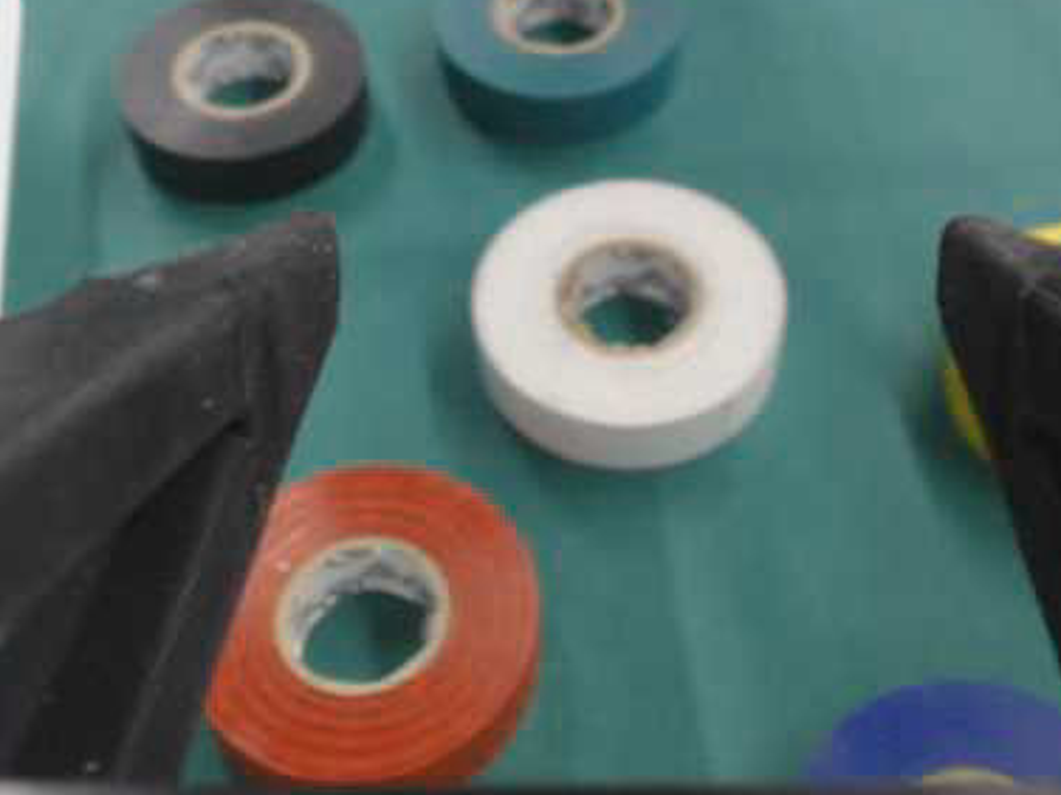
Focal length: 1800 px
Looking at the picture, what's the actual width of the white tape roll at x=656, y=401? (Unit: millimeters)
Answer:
74 millimeters
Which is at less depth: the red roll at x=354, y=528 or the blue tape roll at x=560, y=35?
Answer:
the red roll
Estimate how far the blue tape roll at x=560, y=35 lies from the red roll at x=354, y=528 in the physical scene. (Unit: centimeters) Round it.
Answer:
18 centimeters
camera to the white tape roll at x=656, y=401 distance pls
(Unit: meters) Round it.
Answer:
0.42 meters
